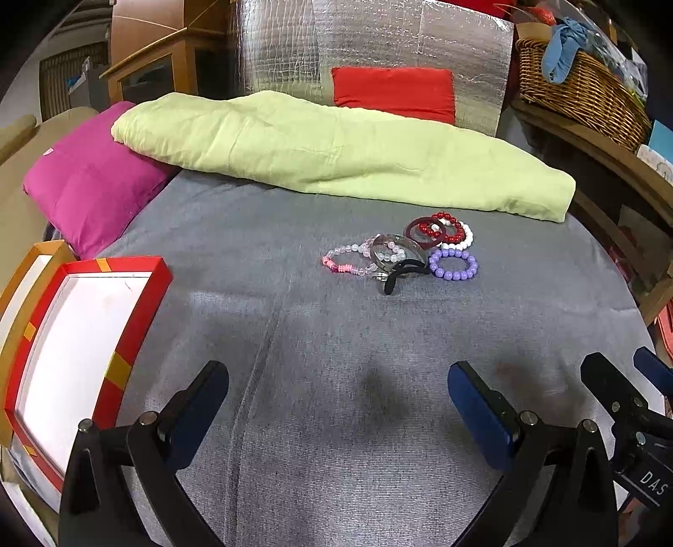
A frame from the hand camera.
Q1. Camera-to-spot at pixel (465, 312) range? Roughly is fine. Tell me briefly.
A1. About 22 centimetres.

Q2. If I drew a straight line from the spot at pixel (165, 202) to the red-rimmed box at (144, 302), how long would it be? Roughly is fine. Tell me briefly.
A2. 25 centimetres or so.

Q3. Range to the spot at pixel (371, 357)? Roughly is fine. Answer in a sentence.
A3. That's 19 centimetres.

